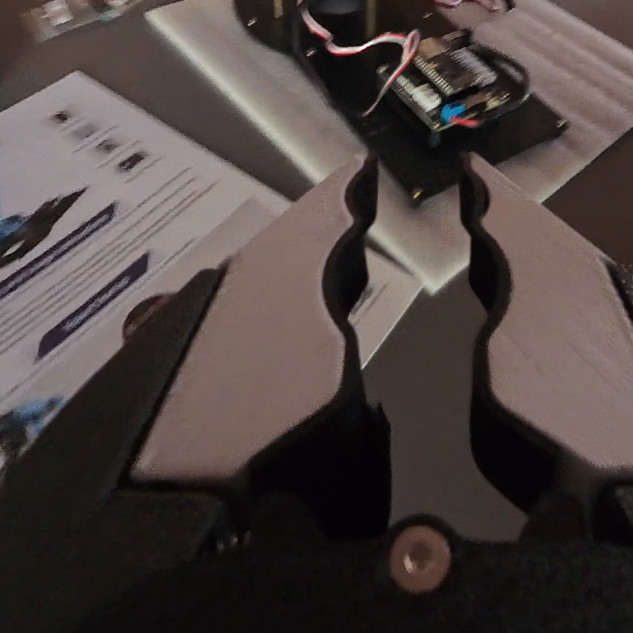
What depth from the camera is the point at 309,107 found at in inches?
13.96

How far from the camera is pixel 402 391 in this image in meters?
0.27

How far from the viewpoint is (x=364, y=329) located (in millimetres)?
284

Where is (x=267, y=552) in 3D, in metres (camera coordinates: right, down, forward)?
(-0.004, 0.021, 0.060)

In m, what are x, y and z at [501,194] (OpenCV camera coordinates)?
(0.039, -0.026, 0.106)

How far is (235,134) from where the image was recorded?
352mm

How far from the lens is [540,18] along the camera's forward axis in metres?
0.39

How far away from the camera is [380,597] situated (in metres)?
0.06

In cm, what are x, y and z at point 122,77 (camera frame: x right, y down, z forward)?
(-13.1, -16.9, 38.1)

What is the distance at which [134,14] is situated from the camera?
0.41m

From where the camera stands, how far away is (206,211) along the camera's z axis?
1.064 feet

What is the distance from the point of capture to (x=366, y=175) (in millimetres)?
119
